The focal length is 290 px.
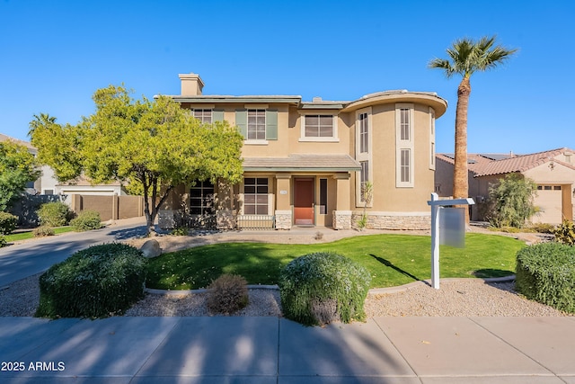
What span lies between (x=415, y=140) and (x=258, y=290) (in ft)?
41.0

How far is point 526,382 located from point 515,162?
22.6 metres

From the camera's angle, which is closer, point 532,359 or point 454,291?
point 532,359

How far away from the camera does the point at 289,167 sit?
14.6 m

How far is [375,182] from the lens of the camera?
606 inches

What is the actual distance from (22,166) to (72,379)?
61.0ft

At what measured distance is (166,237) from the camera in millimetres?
12836

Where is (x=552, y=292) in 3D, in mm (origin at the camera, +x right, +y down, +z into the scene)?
(4683, 1781, 5133)

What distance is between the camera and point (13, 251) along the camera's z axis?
10.8 m

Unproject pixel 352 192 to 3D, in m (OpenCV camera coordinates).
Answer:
(3.63, 0.00, 16.14)

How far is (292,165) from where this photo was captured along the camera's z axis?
14891 mm

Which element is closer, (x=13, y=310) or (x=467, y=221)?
(x=13, y=310)

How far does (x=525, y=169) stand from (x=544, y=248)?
52.3 ft

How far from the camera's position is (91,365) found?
3.46m

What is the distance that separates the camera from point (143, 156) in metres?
9.76

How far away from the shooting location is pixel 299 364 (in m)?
3.47

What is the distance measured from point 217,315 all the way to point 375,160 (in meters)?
12.6

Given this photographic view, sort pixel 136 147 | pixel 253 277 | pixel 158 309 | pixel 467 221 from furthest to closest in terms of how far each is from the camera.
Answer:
1. pixel 467 221
2. pixel 136 147
3. pixel 253 277
4. pixel 158 309

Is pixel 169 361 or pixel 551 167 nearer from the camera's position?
pixel 169 361

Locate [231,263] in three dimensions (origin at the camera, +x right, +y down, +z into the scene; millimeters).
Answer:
(-1556, 1992, 8039)

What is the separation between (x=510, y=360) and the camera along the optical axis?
3.55 metres

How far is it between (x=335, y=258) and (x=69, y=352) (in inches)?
156

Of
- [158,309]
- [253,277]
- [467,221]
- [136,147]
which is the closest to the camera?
[158,309]
